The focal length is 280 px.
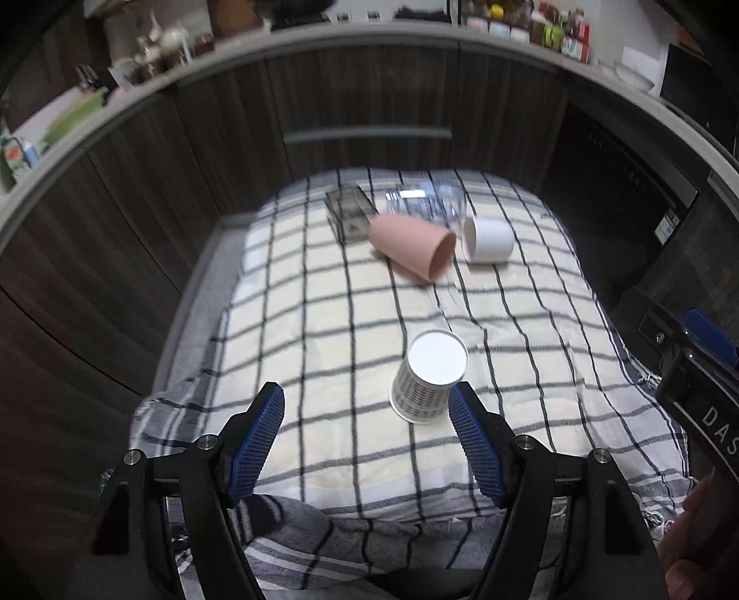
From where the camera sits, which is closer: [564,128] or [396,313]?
[396,313]

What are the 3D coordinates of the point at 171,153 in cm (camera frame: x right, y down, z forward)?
(-68.7, -56.3, 70.5)

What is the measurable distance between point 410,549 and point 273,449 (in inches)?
7.59

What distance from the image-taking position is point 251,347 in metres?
0.334

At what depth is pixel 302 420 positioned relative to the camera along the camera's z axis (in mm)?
283

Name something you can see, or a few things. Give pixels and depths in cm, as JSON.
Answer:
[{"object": "patterned paper cup", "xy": [427, 379], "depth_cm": 20.9}, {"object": "checked cloth", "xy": [324, 323], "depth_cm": 34.8}]

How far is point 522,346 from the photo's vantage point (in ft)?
1.038

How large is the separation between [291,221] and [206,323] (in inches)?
26.88

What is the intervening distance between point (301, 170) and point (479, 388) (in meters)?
0.977

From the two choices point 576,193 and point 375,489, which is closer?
point 375,489

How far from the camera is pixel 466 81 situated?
24.65 inches

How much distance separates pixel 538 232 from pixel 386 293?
0.314m

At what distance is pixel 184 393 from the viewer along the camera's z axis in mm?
266

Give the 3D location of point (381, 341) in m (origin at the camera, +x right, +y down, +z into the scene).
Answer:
(0.019, 0.033, 0.332)

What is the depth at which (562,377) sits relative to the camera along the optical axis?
28.8cm

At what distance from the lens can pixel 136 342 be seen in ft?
2.116

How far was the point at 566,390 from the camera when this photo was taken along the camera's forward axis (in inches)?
10.95

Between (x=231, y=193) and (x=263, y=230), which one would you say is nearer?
(x=263, y=230)
